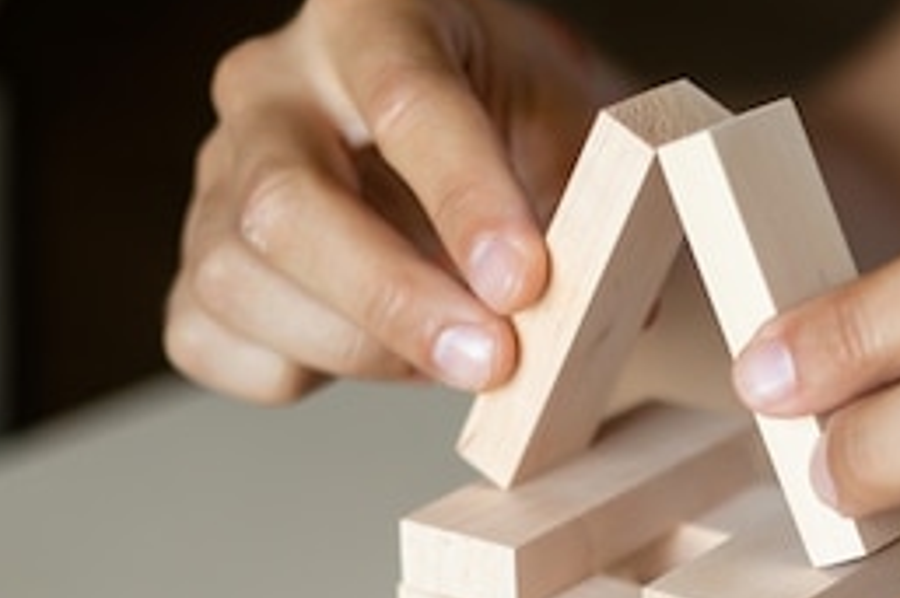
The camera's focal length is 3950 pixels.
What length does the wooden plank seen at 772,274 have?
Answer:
The longest visible dimension of the wooden plank seen at 772,274 is 72 millimeters.
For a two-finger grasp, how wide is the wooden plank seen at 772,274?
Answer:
For the wooden plank seen at 772,274, the width is 23 millimeters.
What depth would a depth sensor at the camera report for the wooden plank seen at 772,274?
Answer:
From the lens, the wooden plank seen at 772,274 is about 617 millimeters away.
